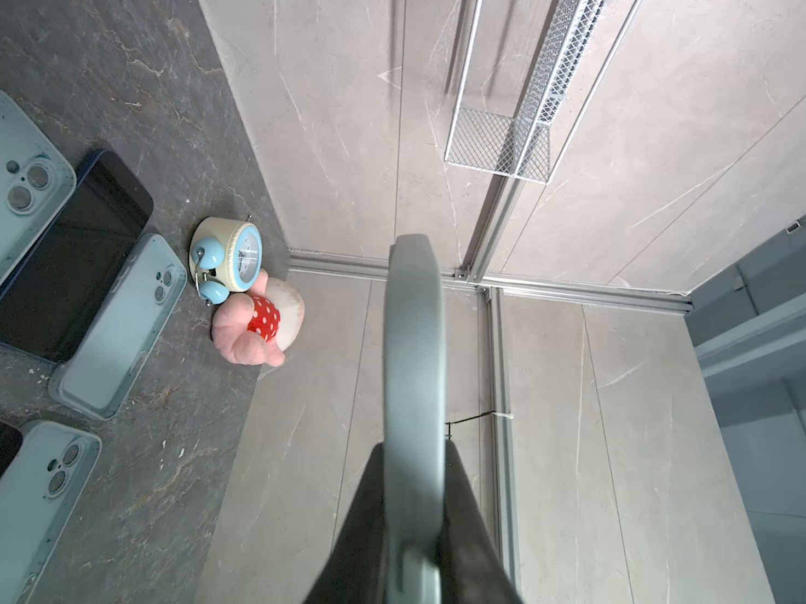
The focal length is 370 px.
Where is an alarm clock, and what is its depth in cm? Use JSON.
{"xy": [227, 242], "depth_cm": 42.5}
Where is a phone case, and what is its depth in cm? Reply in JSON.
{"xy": [92, 381], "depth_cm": 30.6}
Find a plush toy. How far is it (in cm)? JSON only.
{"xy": [257, 322], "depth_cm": 50.4}
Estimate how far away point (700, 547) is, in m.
0.651
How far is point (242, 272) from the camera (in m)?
0.461
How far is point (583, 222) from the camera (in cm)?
69.3
